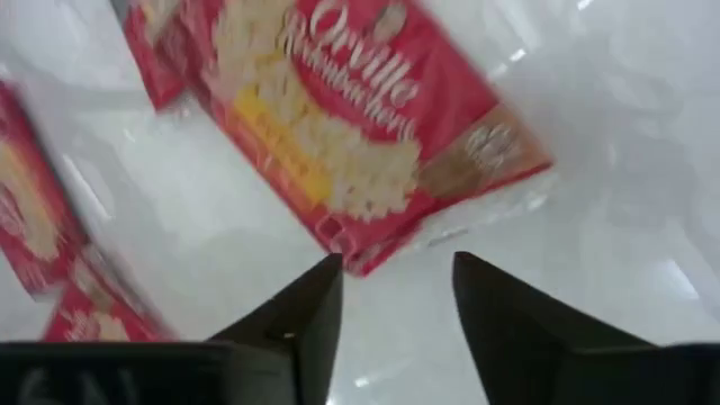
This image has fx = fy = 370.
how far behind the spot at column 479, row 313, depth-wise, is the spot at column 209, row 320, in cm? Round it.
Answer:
17
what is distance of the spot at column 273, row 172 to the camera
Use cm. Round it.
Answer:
17
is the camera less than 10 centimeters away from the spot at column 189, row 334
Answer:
no
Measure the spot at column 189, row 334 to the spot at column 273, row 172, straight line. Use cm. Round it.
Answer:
17
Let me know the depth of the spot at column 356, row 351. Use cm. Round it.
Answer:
21
